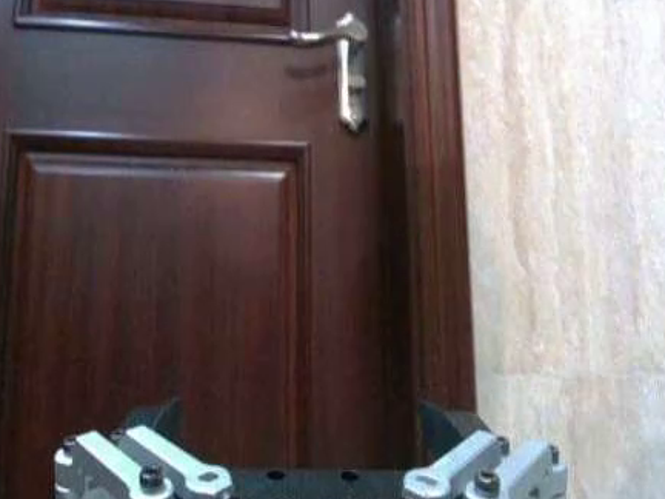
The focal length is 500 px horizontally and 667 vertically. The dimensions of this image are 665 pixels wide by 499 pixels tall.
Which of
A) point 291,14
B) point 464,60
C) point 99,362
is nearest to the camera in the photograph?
point 99,362

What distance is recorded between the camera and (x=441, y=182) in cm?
68.5

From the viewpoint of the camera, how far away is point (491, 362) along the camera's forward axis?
26.97 inches

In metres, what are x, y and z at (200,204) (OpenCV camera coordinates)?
(-0.197, -0.051, 0.735)

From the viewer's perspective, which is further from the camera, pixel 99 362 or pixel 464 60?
pixel 464 60

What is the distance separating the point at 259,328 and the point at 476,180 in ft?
1.125

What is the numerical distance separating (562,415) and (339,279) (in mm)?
325

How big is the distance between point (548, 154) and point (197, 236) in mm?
510

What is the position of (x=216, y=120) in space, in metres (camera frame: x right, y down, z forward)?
(-0.178, -0.148, 0.755)

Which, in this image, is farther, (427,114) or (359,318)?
(359,318)

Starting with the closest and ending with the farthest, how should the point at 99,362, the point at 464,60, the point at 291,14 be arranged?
the point at 99,362, the point at 464,60, the point at 291,14

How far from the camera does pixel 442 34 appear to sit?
2.354ft

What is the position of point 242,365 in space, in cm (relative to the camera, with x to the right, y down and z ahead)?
(-13.1, 12.6, 71.8)

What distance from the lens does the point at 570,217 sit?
73.7 centimetres

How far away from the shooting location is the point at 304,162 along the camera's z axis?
30.53 inches

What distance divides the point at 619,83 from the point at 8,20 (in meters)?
0.914

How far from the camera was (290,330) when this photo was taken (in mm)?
738

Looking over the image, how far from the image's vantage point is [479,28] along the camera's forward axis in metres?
0.751

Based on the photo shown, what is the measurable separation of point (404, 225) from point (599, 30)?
37.9cm

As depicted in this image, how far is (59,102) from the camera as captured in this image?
0.707 m

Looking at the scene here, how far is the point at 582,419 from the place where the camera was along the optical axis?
2.287ft

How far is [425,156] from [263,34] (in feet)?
0.987

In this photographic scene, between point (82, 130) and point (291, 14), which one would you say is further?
point (291, 14)
